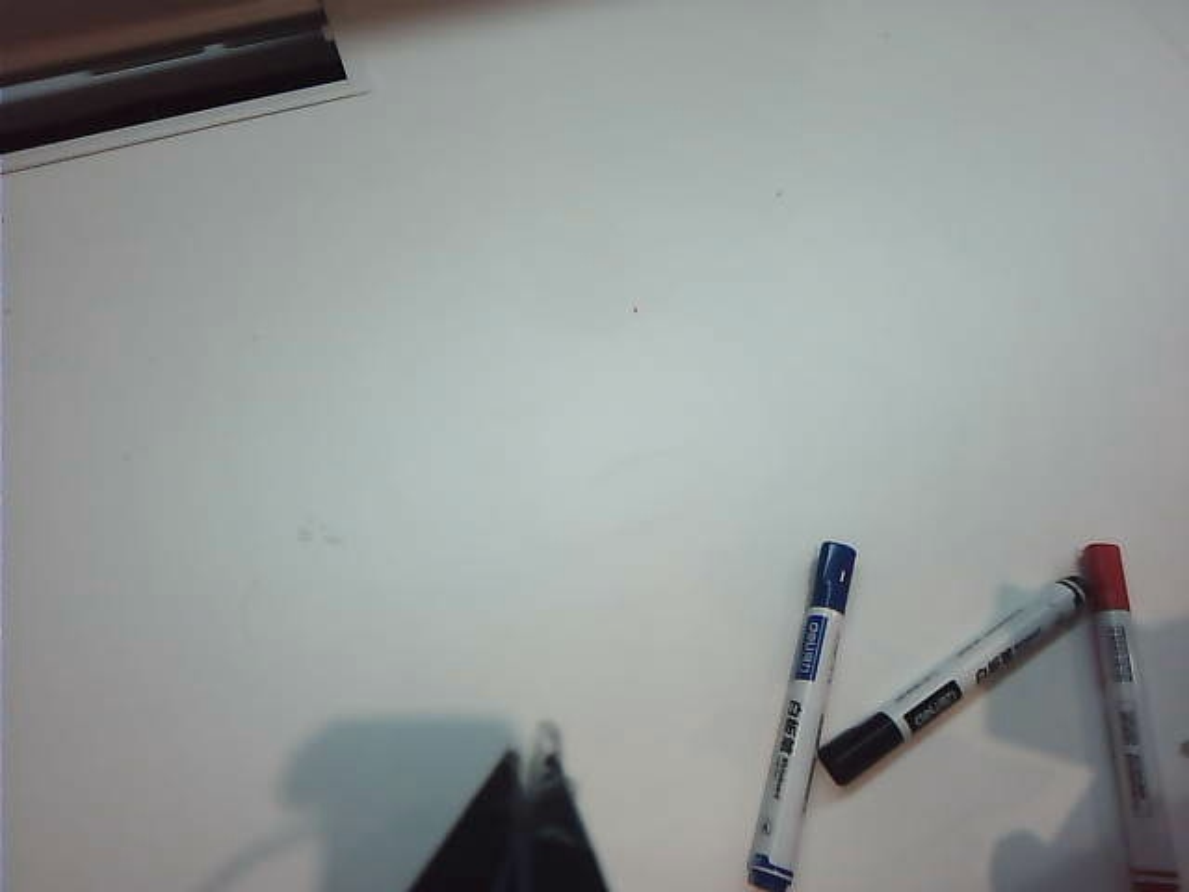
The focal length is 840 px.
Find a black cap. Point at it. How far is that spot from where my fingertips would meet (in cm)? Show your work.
Where the fingertips would meet: pixel (527, 786), depth ~ 9.5 cm
Black cap: pixel (874, 738), depth ~ 34.1 cm
Ahead = object depth - fingertip depth = 34.1 - 9.5 = 24.6 cm
Right of the fingertips ~ 11.5 cm
Down from the fingertips ~ 7.9 cm
Straight-line distance = sqrt(ahead**2 + right**2 + down**2) = sqrt(24.6**2 + 11.5**2 + 7.9**2) = 28.3 cm
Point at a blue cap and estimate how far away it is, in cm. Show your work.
Pixel: (836, 558)
Edge pixels: (827, 605), (839, 543)
Size in the image = sqrt((839 - 827)**2 + (605 - 543)**2) = 63 px
Real size ~ 2.9 cm
Depth = focal length * real size / size in the image = 840 * 2.9 / 63 = 38.7 cm
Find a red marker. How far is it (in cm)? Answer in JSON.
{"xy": [1134, 742], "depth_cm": 35.0}
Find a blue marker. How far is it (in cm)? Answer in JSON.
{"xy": [786, 790], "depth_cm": 33.1}
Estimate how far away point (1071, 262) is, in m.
0.47
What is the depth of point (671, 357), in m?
0.43
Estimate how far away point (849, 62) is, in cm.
53.9
